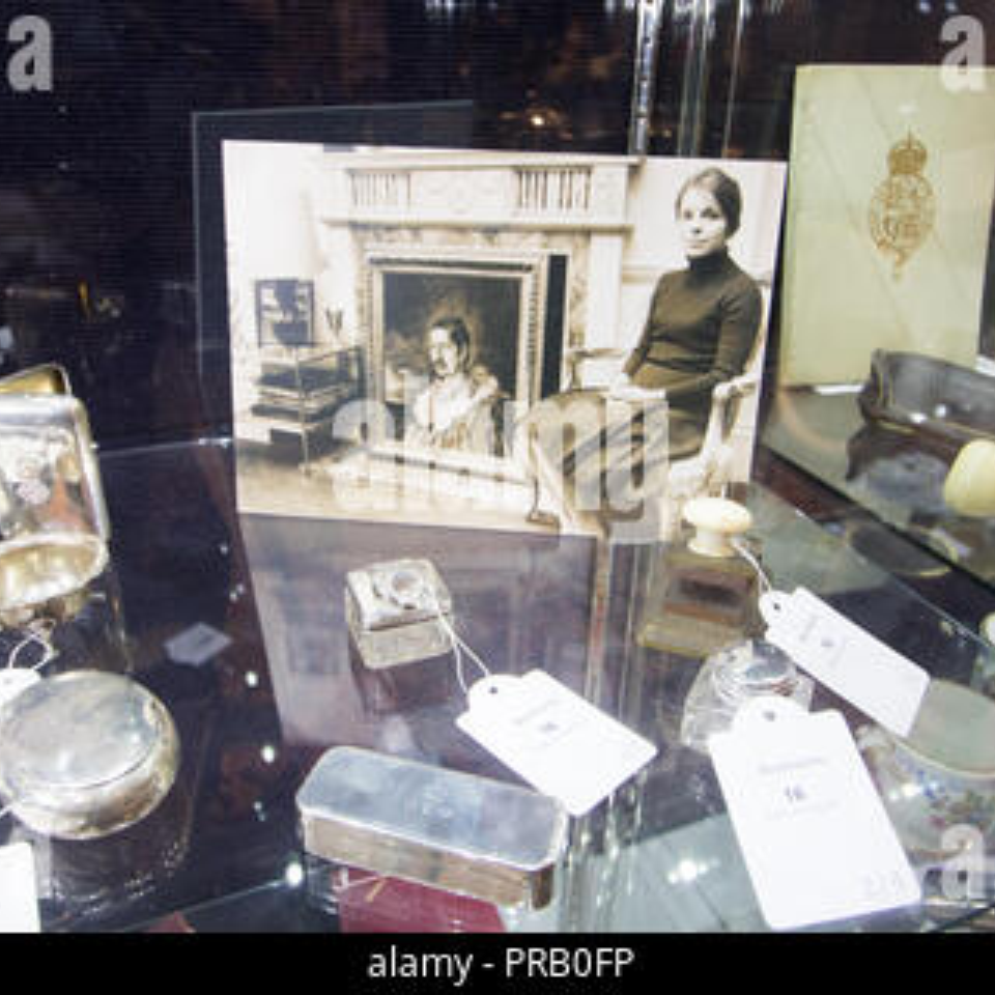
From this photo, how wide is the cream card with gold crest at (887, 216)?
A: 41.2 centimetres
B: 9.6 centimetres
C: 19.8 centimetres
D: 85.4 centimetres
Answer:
B
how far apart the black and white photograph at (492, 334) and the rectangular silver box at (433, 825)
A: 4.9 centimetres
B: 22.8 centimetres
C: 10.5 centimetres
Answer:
B
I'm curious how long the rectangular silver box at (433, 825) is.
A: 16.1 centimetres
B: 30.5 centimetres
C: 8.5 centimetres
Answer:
C
